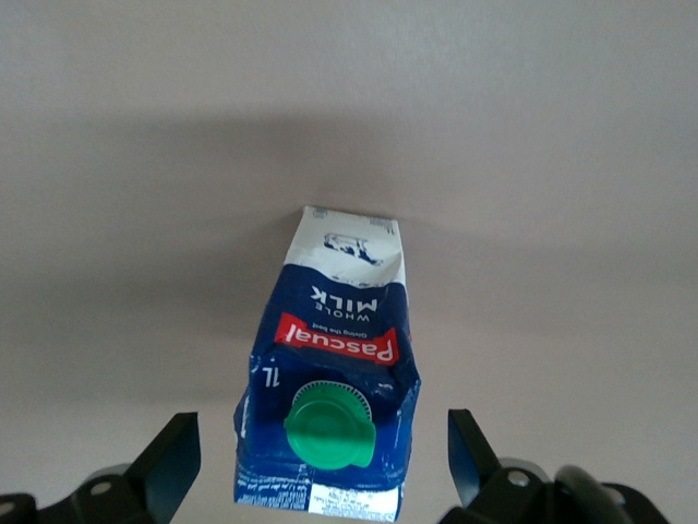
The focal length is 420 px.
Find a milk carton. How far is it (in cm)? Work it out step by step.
Pixel: (333, 377)
Endpoints: (251, 351), (418, 375)
Span in pixels = √((418 − 251)² + (375 − 351)²) = 169 px
Physical span ≈ 6.8 cm
Depth = focal length × physical span / span in pixels = 420 × 6.8 / 169 = 16.9 cm
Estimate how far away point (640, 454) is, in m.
0.423
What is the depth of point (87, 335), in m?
0.364
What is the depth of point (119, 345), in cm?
36.8
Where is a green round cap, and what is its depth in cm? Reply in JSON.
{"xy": [329, 429], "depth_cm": 16.0}
